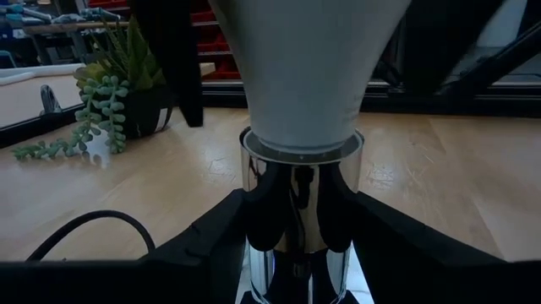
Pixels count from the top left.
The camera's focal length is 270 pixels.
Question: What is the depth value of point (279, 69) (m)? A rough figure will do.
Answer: about 0.07 m

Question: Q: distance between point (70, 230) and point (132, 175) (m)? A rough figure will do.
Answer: about 0.07 m

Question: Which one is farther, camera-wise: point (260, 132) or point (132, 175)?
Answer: point (132, 175)

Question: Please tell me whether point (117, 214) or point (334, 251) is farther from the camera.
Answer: point (117, 214)

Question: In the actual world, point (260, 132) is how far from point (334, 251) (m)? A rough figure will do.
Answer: about 0.05 m

